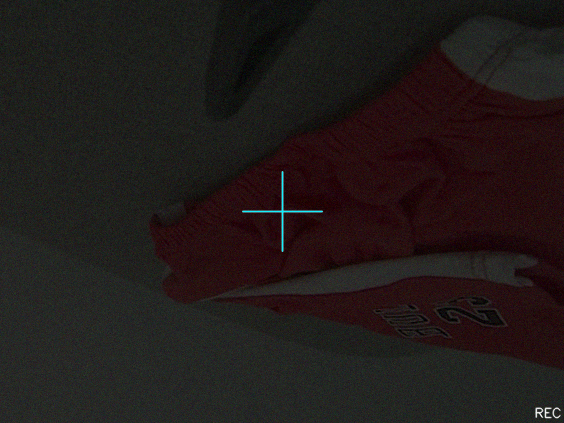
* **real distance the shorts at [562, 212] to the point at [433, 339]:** 15.0 centimeters.
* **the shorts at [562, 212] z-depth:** 24.0 centimeters.
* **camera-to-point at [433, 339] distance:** 37.1 centimeters.
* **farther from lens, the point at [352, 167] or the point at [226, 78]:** The point at [352, 167].
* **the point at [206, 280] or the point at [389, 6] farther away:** The point at [206, 280].
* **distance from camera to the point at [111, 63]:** 22.2 centimeters.
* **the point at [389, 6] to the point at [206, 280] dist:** 17.8 centimeters.
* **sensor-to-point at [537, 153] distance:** 20.9 centimeters.
